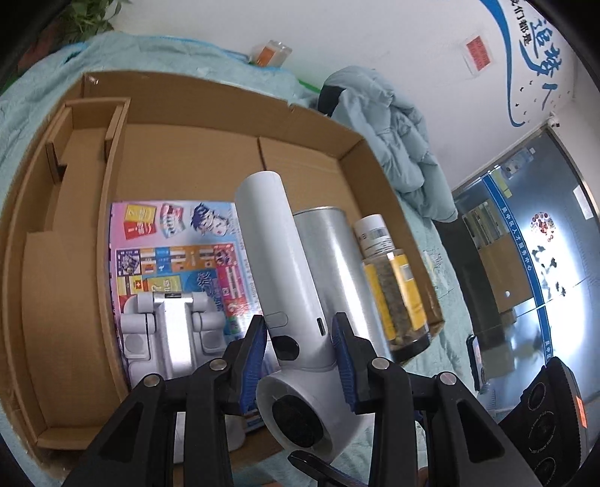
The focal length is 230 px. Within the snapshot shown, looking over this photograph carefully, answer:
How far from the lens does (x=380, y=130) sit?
0.447 metres

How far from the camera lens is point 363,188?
382 millimetres

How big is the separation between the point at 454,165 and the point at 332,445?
2.305 metres

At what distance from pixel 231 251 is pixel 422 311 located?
20.4 cm

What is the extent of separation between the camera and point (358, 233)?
32.7 centimetres

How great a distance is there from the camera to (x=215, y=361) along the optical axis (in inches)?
3.01

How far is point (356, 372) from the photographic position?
7.4 centimetres

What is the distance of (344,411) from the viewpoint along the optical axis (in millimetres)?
84

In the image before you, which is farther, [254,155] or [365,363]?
[254,155]

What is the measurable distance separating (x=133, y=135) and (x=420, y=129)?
2.155 ft

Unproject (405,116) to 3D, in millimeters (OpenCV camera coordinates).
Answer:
(267, -364, 458)

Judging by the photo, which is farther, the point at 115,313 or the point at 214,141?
the point at 214,141

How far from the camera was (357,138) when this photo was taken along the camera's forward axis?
0.373 meters

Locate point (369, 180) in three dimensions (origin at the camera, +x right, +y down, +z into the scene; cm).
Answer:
(12.2, -13.8, 37.1)

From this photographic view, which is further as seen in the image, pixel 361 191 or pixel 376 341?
pixel 361 191

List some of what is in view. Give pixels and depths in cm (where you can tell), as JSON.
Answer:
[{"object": "pale teal quilted blanket", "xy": [34, 79]}, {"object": "crumpled light-blue padded jacket", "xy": [398, 131], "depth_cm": 47.0}, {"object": "small red notice", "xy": [478, 51]}, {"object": "dark glass door", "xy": [525, 262]}]

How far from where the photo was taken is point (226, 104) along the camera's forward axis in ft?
0.793

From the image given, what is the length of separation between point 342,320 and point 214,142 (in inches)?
11.11
